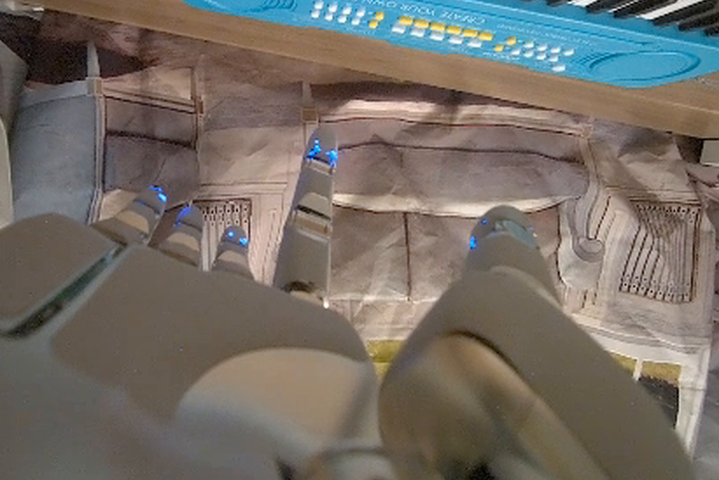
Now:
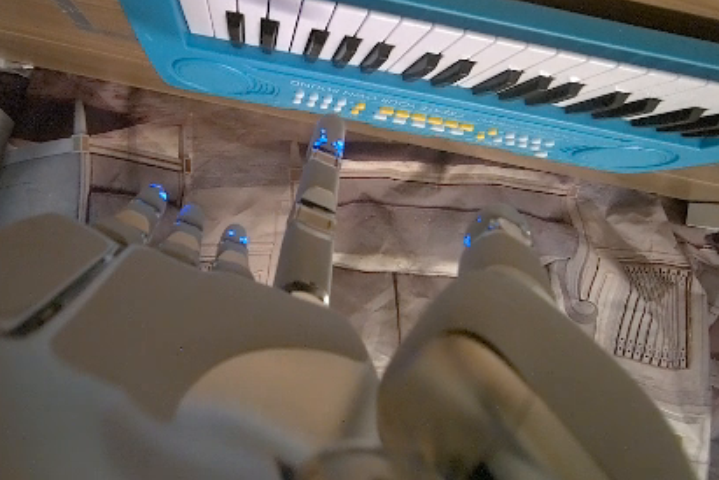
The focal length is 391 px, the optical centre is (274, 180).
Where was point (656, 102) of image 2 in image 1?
out of view
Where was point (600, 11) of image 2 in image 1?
out of view
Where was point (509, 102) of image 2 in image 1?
[531, 2]
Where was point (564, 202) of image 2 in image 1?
[576, 142]
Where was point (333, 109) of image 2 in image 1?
[351, 22]
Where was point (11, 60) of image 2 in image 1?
[21, 2]
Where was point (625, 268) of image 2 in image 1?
[635, 206]
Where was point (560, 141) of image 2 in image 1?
[580, 48]
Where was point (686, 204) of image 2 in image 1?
[702, 141]
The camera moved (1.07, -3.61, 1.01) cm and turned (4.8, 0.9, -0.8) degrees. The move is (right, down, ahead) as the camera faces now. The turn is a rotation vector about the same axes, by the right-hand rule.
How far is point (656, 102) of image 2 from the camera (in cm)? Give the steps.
Match in image 1: out of view, so can't triangulate
Depth by eye ≈ 22.3 cm
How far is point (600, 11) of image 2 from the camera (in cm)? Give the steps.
Match in image 1: out of view, so can't triangulate
Depth by eye ≈ 20.7 cm
